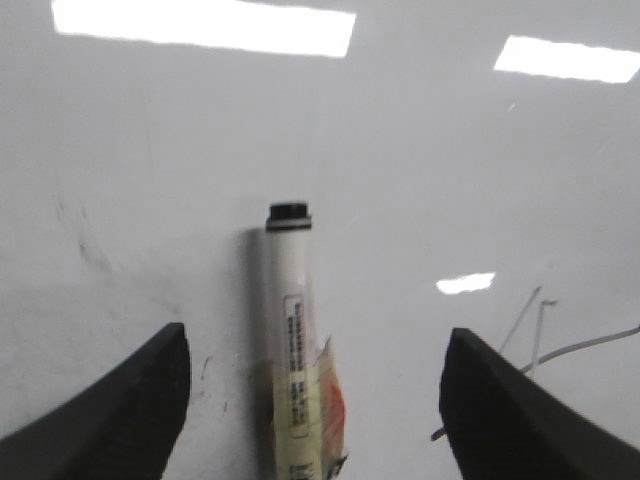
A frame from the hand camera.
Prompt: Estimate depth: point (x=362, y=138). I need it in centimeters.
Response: 19.3 centimeters

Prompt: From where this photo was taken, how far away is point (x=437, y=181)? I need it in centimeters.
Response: 21.0 centimeters

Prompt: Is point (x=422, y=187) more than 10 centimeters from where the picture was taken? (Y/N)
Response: Y

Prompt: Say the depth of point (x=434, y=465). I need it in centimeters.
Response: 20.7 centimeters

